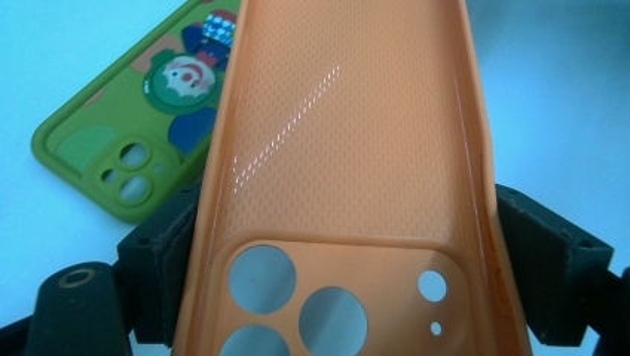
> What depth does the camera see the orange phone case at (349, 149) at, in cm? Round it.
9 centimeters
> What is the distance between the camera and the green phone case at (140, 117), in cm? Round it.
17 centimeters
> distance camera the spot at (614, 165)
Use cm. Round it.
19 centimeters
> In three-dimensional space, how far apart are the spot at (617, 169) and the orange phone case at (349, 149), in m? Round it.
0.20 meters
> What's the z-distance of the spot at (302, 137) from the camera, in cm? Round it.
9 centimeters
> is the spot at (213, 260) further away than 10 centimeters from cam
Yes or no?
No
